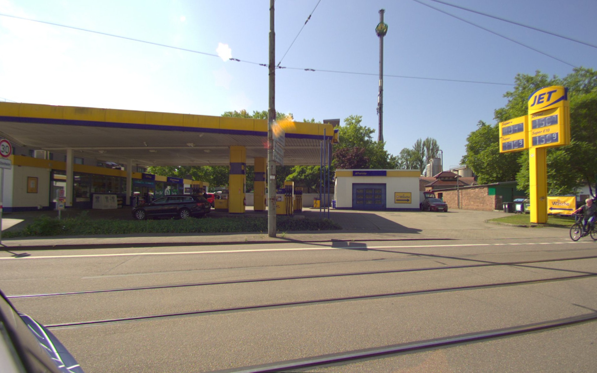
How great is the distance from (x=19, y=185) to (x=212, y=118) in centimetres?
1412

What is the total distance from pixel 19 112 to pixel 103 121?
11.5ft

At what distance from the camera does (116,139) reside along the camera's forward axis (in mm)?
18963

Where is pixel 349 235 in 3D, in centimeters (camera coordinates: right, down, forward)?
(227, 198, 1260)

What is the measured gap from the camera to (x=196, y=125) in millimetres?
15972

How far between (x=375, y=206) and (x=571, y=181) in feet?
55.4

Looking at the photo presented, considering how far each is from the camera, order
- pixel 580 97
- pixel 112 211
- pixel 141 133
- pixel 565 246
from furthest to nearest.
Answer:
1. pixel 112 211
2. pixel 580 97
3. pixel 141 133
4. pixel 565 246

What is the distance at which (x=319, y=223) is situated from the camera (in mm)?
14686

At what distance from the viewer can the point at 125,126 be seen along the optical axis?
1535 centimetres

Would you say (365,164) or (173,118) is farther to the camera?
(365,164)

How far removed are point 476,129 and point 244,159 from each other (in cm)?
3476

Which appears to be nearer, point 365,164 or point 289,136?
point 289,136

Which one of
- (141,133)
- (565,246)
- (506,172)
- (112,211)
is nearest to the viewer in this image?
(565,246)

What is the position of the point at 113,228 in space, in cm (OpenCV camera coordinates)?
(-743, 172, 1274)

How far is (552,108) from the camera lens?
17.9 meters

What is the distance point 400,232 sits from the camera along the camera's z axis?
13862mm

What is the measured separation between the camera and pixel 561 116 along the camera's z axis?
17472 mm

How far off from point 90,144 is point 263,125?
1241 cm

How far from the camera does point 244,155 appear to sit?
2106cm

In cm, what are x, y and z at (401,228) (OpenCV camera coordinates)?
(541, 211, 1563)

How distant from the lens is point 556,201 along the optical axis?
20392 mm

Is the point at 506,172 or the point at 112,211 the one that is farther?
the point at 506,172

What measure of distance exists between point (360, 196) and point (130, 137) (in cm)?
3114
